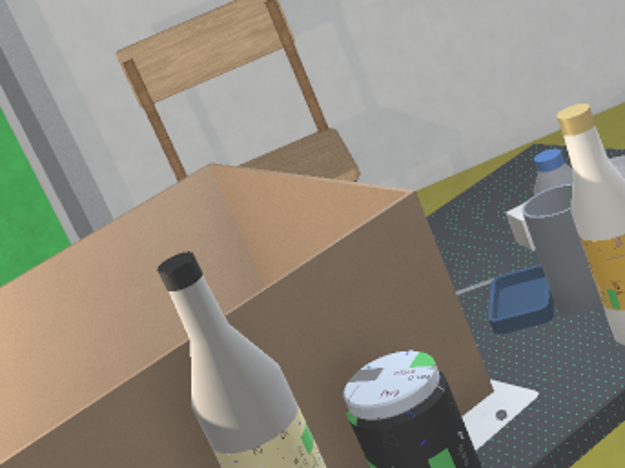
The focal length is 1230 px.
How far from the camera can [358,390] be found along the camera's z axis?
1.026 meters

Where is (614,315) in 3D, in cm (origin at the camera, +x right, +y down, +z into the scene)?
(28.2, 7.7, 114.7)

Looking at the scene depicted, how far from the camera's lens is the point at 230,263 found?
4.789 ft

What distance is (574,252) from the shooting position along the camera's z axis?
1.215 meters

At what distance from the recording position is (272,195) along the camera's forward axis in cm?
133.6

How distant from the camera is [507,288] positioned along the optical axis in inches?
53.12

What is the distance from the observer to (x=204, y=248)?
1.439m

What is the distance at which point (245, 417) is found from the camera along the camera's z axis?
36.69 inches

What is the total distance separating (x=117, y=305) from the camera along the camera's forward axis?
138.9cm

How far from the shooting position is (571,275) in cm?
122.7
